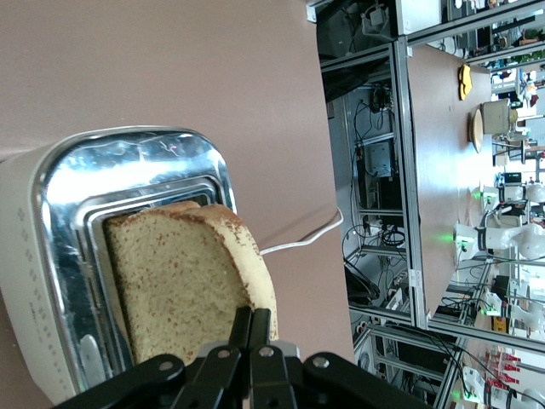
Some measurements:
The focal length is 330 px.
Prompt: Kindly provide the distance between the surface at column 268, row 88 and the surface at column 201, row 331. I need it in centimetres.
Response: 50.9 cm

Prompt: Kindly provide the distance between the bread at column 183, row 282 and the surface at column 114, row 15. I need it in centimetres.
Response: 36.5 cm

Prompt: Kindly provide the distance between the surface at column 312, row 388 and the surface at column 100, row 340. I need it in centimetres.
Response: 16.1 cm

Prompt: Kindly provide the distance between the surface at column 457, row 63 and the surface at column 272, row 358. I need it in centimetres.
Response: 217.5 cm

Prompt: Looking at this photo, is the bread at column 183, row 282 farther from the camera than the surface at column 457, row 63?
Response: no

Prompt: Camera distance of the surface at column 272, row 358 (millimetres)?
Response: 113 mm

